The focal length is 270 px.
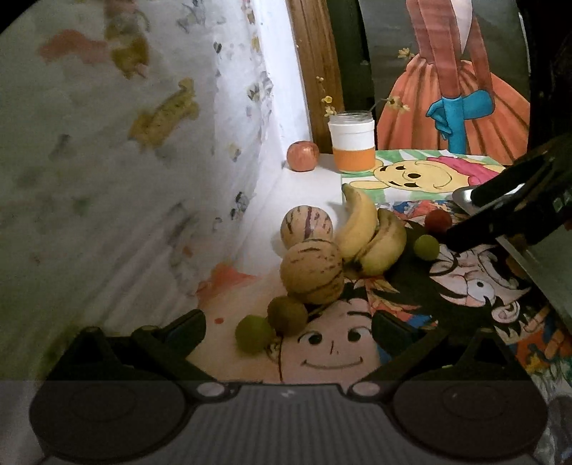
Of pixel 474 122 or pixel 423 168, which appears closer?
pixel 423 168

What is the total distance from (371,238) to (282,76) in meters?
0.425

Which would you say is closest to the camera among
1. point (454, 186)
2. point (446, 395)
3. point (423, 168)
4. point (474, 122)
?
point (446, 395)

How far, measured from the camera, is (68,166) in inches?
2.62

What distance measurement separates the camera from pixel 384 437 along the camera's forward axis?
0.041 meters

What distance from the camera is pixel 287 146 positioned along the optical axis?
0.549 m

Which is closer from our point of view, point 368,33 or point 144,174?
point 144,174

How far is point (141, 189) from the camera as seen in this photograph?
0.110 meters

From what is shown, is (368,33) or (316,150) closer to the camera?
(316,150)

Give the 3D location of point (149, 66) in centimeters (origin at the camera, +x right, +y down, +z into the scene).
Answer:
(-7.4, -9.6, 10.1)

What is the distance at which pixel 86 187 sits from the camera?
7.6 centimetres

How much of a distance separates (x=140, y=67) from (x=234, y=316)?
7.31 inches

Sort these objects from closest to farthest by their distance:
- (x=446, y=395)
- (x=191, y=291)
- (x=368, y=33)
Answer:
(x=446, y=395) → (x=191, y=291) → (x=368, y=33)

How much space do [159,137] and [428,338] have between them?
6.08 inches

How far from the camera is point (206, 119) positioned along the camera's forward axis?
17.0cm

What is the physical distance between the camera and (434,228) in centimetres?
25.9

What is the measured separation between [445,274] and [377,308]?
0.079 m

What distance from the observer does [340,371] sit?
156 millimetres

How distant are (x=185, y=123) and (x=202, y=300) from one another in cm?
12.1

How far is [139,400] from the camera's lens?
4.9cm

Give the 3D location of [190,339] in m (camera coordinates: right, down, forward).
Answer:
(-0.047, 0.044, 0.115)

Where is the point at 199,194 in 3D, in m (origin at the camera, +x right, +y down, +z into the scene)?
(-0.060, -0.036, 0.167)

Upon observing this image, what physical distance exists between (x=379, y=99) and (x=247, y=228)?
0.600 meters
